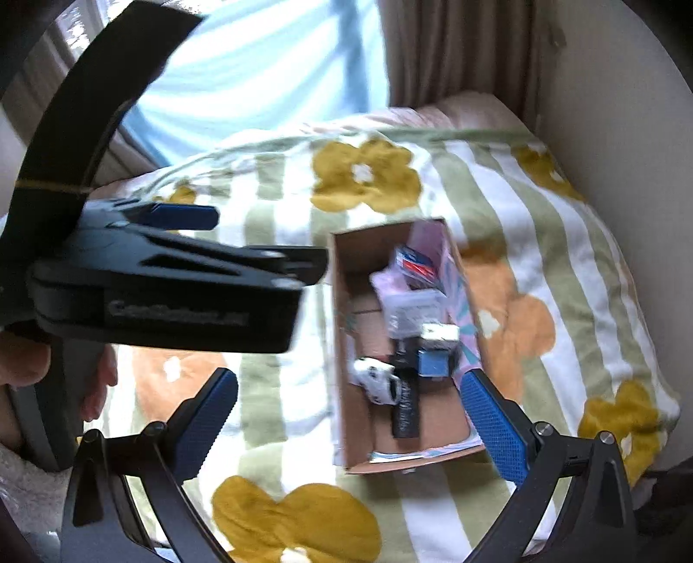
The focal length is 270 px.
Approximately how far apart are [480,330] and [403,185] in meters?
0.324

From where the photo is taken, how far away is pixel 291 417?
1.124 ft

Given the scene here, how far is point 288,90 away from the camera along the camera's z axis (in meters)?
0.720

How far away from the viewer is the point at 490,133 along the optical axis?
0.530m

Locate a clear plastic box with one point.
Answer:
[409,309]

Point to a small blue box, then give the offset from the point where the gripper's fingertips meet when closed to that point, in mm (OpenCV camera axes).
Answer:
(433,362), offset (109, 45, 186)

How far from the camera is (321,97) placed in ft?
2.498

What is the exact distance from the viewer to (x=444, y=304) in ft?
1.116

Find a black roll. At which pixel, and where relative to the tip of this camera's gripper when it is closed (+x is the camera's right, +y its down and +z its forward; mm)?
(406, 411), offset (73, 103, 170)

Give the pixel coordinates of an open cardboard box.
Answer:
(340, 347)

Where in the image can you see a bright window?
(260,65)

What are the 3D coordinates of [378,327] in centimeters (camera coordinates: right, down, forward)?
(4.8, 4.4, 38.4)

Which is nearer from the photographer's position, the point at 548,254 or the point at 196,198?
the point at 548,254

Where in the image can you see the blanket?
(575, 260)

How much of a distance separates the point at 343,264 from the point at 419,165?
271 millimetres

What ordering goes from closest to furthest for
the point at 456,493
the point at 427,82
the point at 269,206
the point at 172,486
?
the point at 172,486 < the point at 456,493 < the point at 269,206 < the point at 427,82

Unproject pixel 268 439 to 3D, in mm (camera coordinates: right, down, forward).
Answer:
(-109, 202, 330)

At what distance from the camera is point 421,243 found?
37.8 cm

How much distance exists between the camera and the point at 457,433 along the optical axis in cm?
28.9

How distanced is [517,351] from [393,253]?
0.785 ft

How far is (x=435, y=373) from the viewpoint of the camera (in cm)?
30.8

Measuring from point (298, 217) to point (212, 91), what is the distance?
74.4cm

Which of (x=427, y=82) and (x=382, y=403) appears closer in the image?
(x=382, y=403)
